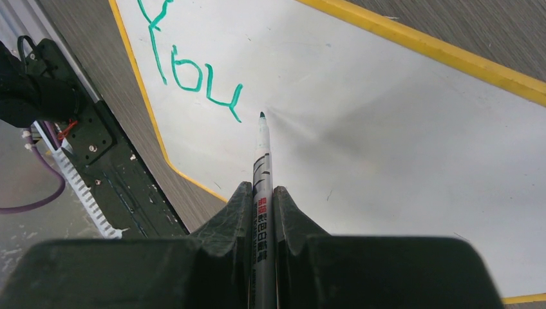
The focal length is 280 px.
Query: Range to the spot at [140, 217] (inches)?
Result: 16.5 in.
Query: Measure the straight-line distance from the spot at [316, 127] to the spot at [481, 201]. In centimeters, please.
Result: 10.4 cm.
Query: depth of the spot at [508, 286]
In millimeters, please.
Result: 198 mm.
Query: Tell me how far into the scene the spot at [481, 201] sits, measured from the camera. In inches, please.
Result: 6.2 in.
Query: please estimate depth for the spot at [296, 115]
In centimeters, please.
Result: 17.8 cm.
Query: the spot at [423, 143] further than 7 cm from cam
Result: Yes.
